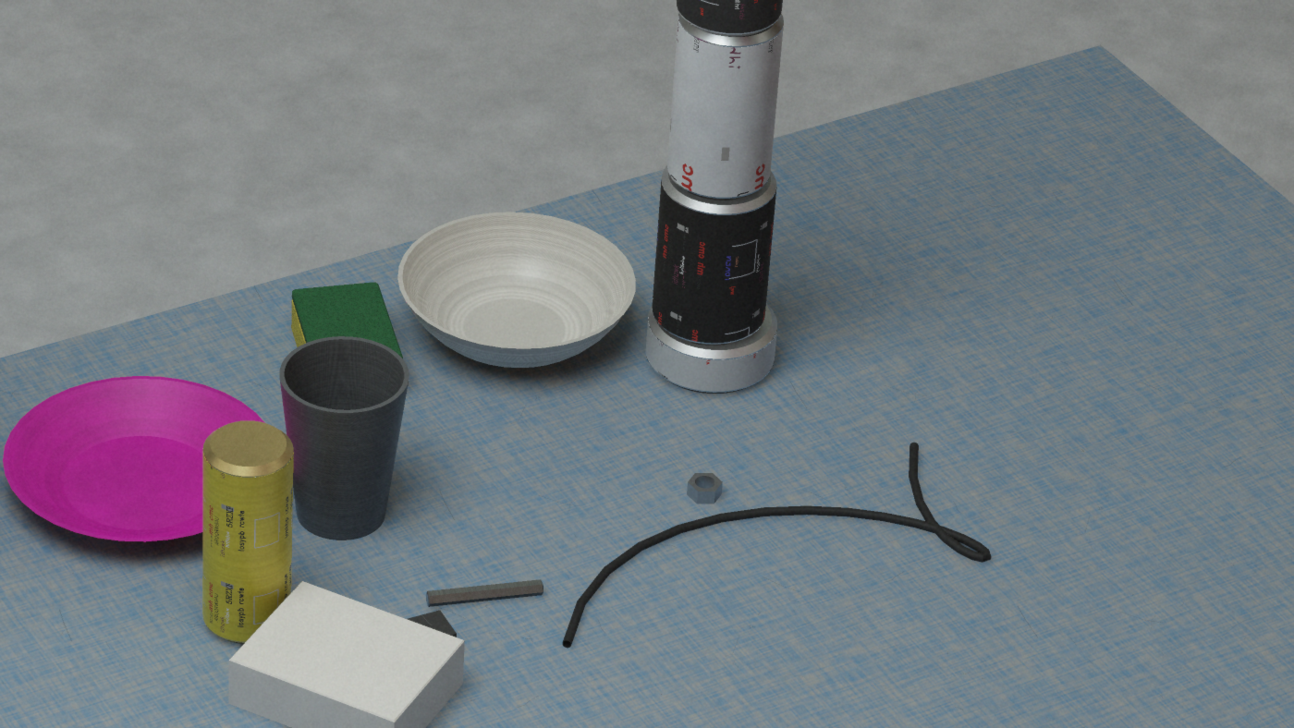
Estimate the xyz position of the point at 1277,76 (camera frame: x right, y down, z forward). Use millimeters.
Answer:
(649, -296, 4686)

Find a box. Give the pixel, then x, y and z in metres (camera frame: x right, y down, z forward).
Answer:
(344, 666), at (-0.177, 0.177, 2.671)

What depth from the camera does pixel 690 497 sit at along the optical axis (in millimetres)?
2877

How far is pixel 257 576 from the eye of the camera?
106.41 inches

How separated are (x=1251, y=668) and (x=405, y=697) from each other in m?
0.523

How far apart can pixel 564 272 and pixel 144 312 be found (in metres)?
1.260

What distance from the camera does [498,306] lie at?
3029mm

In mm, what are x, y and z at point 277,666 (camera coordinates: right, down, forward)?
(-216, 177, 2667)

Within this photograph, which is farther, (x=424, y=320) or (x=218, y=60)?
(x=218, y=60)

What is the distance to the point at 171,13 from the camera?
15.286 feet

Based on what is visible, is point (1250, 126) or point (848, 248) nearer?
point (848, 248)

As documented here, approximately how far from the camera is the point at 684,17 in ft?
9.275

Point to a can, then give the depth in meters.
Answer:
(724,111), 2.849 meters

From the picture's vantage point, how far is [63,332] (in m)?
4.200

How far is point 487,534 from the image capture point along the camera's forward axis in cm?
283.6

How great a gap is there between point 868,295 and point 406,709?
0.572 meters

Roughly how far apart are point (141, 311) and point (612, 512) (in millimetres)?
1450

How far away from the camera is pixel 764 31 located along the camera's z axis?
282.9cm

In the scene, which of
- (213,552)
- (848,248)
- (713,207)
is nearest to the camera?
(213,552)
